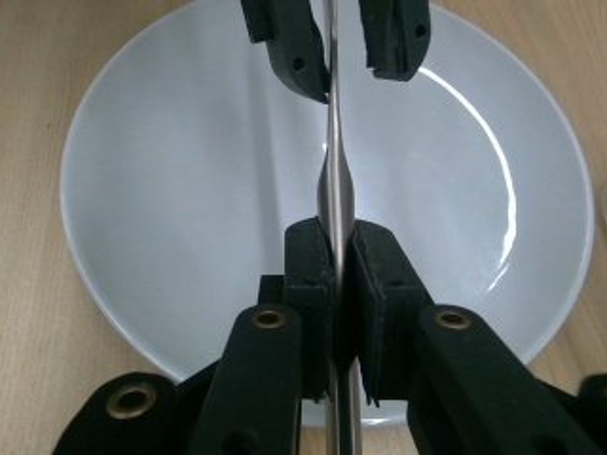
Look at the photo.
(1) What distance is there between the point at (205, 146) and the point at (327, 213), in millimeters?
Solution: approximately 94 mm
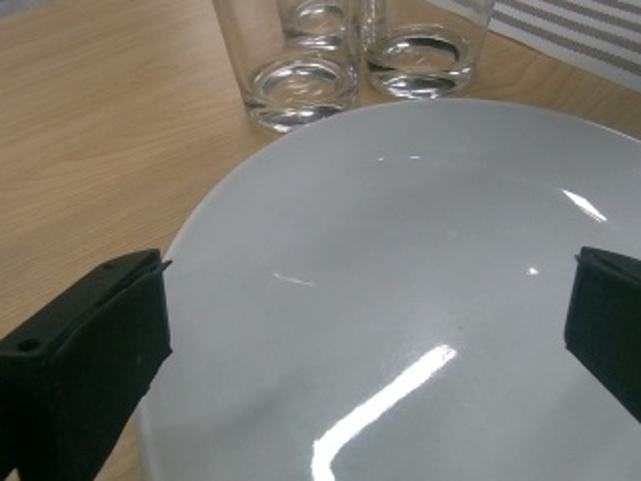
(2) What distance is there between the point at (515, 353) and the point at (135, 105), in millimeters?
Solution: approximately 240 mm
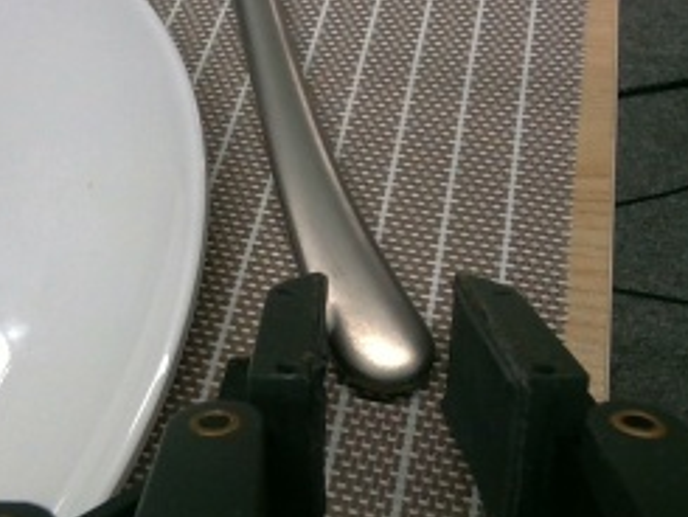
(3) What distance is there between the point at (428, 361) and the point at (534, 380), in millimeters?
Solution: approximately 28 mm
